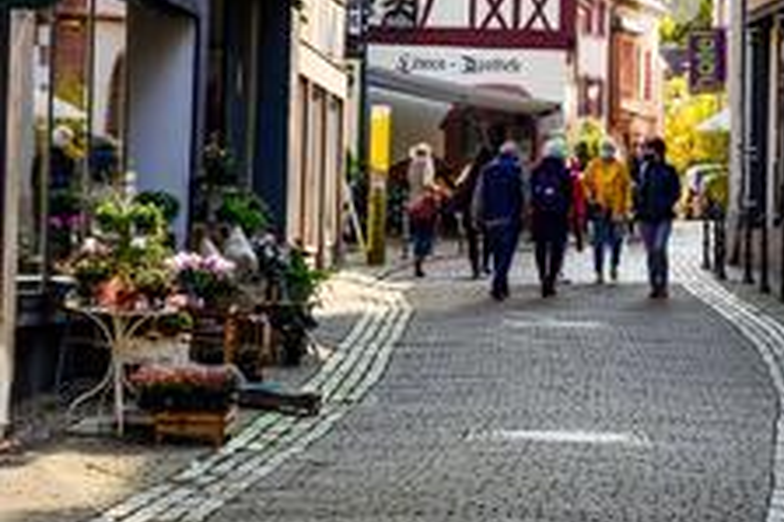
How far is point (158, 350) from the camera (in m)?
18.19
